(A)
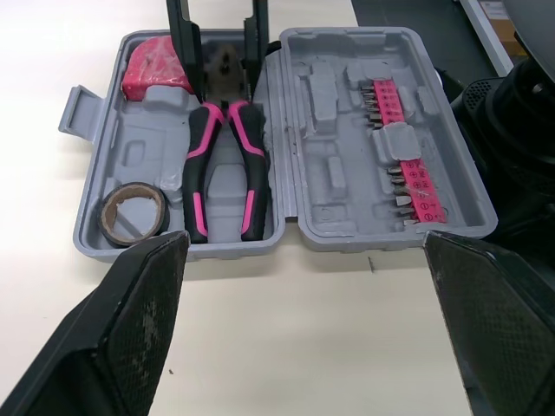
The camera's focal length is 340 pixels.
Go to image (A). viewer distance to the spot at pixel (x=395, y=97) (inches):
9.9
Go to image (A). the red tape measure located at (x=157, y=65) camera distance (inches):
10.1
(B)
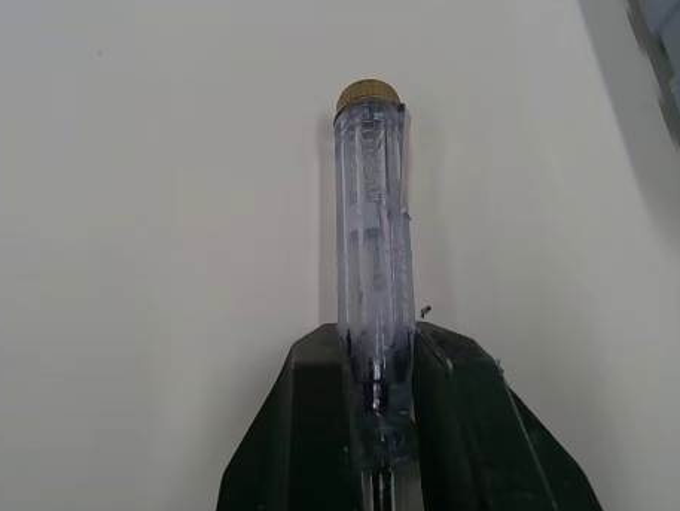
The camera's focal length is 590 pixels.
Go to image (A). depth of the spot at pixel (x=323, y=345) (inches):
7.2
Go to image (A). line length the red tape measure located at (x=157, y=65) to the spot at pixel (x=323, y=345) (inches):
9.0
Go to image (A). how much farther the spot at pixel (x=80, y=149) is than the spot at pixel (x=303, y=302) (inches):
2.0
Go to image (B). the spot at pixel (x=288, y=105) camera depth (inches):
4.8
